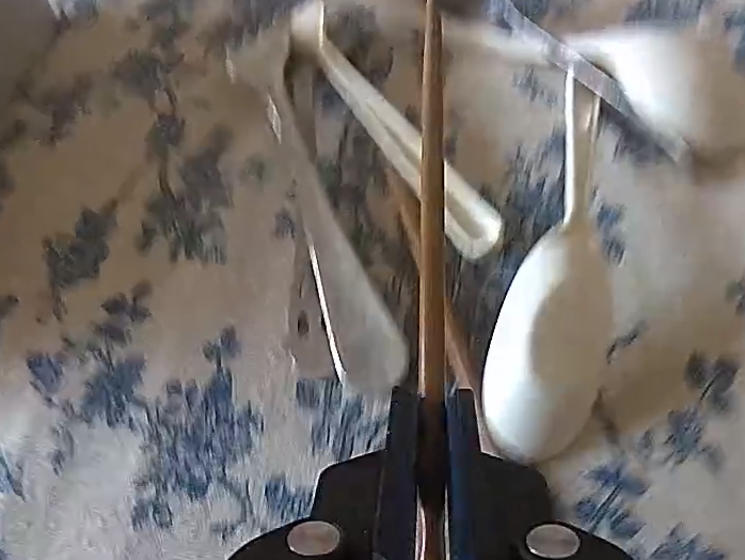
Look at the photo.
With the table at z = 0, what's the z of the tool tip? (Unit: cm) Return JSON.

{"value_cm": 3.6}

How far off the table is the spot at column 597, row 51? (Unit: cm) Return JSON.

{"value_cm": 1.5}

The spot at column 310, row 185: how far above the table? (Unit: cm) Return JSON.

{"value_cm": 0.0}

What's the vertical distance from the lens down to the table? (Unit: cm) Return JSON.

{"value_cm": 16.3}

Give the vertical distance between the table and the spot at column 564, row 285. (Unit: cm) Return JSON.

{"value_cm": 2.0}

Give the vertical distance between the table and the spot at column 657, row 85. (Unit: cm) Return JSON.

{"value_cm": 1.7}

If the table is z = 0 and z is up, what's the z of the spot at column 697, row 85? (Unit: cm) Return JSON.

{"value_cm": 1.9}

